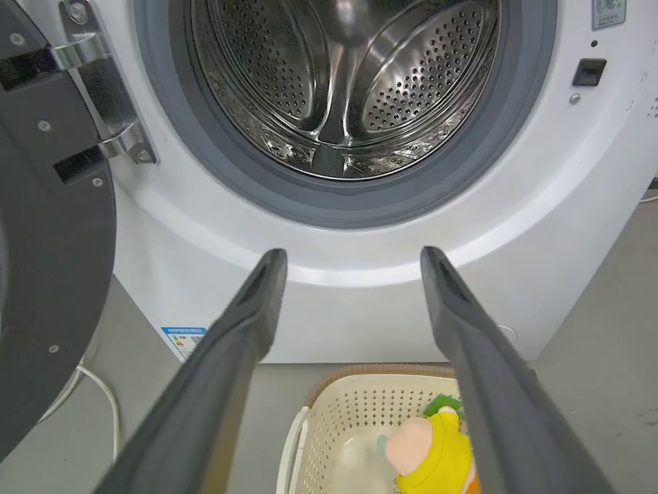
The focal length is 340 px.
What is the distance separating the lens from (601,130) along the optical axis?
0.903 ft

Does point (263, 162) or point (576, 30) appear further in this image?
point (263, 162)

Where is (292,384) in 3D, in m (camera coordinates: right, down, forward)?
(-0.064, 0.240, 0.594)

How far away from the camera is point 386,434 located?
0.508m

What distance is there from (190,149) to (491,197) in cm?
31.5

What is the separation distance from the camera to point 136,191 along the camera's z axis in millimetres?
368

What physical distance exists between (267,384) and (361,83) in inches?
22.44

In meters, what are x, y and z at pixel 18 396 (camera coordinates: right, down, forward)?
(-0.267, 0.128, 0.301)

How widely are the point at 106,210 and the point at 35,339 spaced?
0.123 meters

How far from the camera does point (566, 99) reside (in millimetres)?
269

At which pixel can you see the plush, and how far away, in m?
(431,450), 0.396 m

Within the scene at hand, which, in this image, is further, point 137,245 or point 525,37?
point 137,245

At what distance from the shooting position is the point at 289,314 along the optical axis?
1.591ft

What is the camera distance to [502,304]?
0.436 meters

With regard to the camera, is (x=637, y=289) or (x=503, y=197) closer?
(x=503, y=197)

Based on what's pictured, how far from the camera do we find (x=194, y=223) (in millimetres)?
404

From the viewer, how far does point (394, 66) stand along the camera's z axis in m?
0.595

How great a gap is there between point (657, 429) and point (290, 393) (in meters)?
0.595
